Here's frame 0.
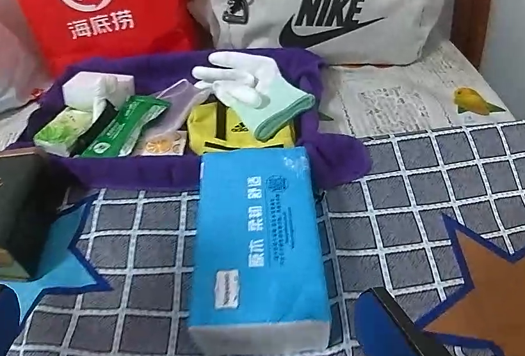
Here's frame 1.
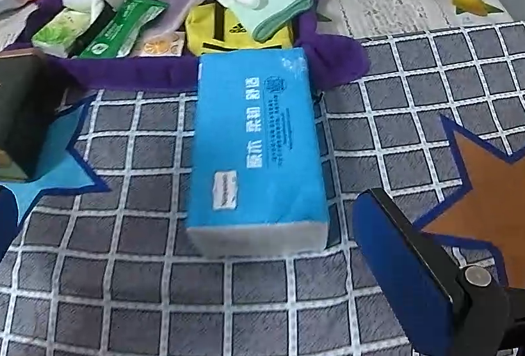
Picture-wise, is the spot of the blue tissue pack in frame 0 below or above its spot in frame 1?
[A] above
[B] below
B
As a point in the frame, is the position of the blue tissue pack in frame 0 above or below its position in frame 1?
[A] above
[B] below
B
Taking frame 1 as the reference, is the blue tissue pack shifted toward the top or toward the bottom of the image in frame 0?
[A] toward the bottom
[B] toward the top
A
